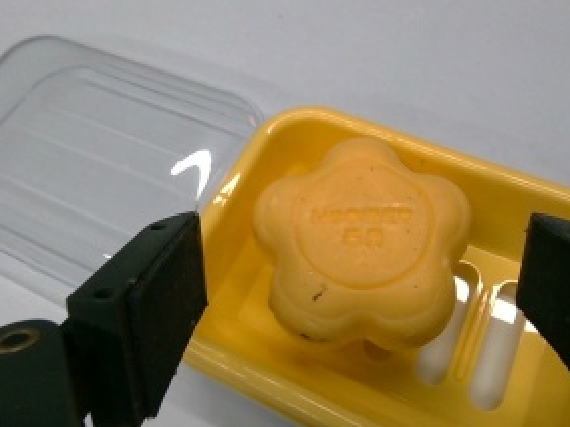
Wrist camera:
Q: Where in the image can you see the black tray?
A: Not in view.
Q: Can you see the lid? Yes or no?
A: Yes.
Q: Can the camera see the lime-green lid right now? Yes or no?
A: No.
